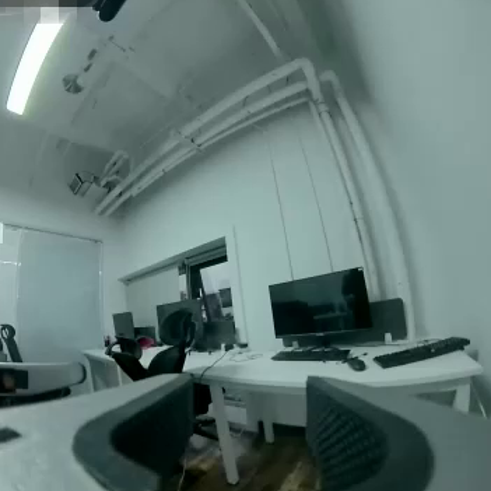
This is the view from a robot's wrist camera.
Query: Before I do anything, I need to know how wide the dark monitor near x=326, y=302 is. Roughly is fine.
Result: Around 0.3 m, I'd say.
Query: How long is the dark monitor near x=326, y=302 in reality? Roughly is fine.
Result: 0.6 m or so.
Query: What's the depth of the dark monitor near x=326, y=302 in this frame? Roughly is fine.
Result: About 1.2 m from the camera.
